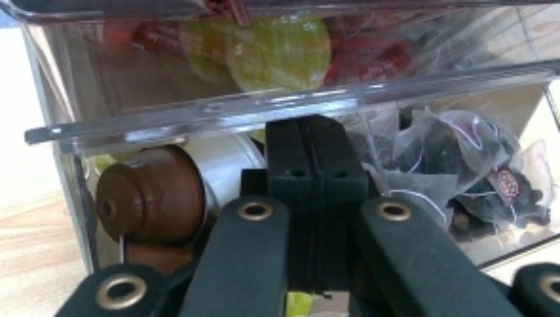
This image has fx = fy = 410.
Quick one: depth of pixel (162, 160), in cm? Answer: I'd estimate 18.5 centimetres.
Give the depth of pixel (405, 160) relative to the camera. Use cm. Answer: Somewhere near 23.3 centimetres.
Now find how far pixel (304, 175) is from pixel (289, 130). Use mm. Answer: Best guess: 24 millimetres.
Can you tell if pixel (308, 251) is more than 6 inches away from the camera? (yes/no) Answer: no
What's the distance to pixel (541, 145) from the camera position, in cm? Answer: The depth is 24.6 centimetres.
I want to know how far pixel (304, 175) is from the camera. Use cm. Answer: 9.0 centimetres.
